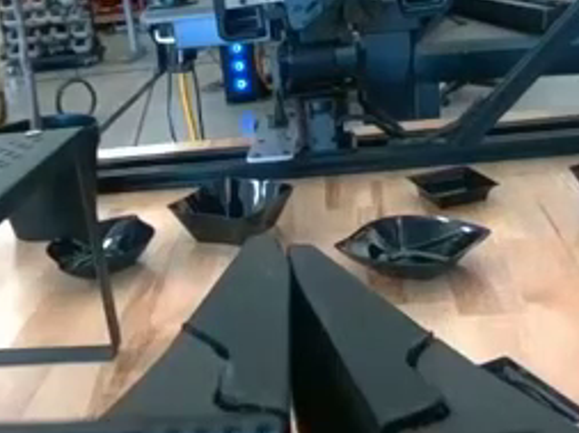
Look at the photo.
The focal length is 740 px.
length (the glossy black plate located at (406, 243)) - 115 millimetres.
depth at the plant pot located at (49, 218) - 730 millimetres.
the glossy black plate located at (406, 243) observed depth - 647 millimetres.
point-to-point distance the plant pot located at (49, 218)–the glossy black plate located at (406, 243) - 342 millimetres.
